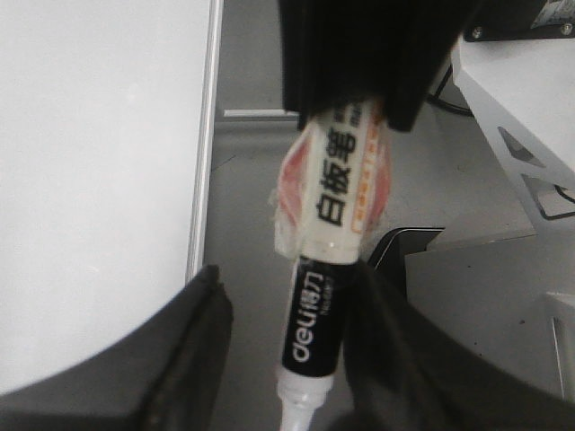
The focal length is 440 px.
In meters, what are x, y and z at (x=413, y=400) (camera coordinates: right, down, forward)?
(0.022, 0.036, 0.078)

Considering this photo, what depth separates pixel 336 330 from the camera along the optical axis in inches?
4.26

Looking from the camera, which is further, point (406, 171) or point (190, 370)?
point (406, 171)

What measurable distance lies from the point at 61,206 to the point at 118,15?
177 millimetres

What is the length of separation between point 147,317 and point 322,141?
0.306m

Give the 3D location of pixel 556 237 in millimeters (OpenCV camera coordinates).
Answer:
(302, 47, 500)

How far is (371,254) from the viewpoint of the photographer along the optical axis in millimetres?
1083

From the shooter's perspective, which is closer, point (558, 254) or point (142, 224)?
point (142, 224)

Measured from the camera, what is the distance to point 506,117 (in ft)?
1.543

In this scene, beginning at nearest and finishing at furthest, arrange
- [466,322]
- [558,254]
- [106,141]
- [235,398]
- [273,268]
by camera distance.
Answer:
[106,141] → [558,254] → [466,322] → [235,398] → [273,268]

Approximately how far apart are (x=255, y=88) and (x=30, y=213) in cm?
101.8

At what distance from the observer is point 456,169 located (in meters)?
1.154

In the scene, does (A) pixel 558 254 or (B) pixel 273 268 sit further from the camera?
(B) pixel 273 268

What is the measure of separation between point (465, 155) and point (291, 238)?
1158 millimetres

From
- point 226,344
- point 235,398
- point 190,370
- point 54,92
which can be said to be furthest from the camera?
point 235,398

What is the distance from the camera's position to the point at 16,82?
302 mm

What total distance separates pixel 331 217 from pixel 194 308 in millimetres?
37

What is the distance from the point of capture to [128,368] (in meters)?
0.069

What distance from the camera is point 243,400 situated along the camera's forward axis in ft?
3.286

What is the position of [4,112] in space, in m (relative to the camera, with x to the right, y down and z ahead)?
(-0.187, -0.055, 0.293)

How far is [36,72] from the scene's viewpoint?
1.032 ft

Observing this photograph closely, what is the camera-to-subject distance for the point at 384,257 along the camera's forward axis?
0.966 metres
